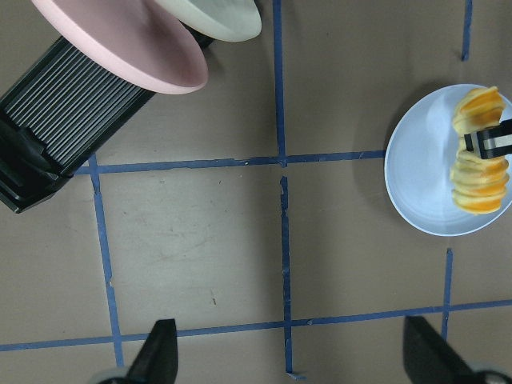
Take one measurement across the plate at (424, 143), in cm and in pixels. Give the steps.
Actual size ≈ 19.7 cm
Opposite edges: (422, 98), (464, 233)
Size in the image = √((464 - 422)² + (233 - 98)²) = 141 px
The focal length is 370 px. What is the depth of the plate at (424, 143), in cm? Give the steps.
Distance from the camera = focal length · actual size / size in the image = 370 · 19.7 / 141 = 51.7 cm
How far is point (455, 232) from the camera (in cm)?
51.1
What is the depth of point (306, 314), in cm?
54.1
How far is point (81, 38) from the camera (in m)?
0.270
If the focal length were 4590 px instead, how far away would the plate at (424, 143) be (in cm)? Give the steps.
Distance from the camera = focal length · actual size / size in the image = 4590 · 19.7 / 141 = 641.3 cm
